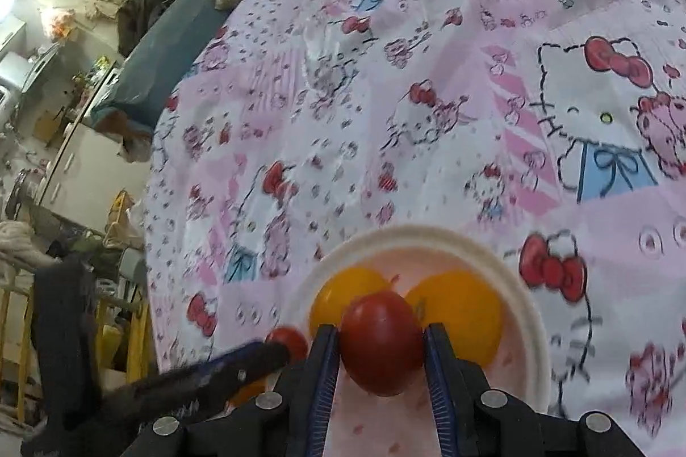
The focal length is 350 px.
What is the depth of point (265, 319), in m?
0.286
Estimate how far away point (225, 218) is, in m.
0.365
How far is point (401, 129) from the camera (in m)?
0.260
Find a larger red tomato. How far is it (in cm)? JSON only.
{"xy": [381, 351], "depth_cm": 11.0}
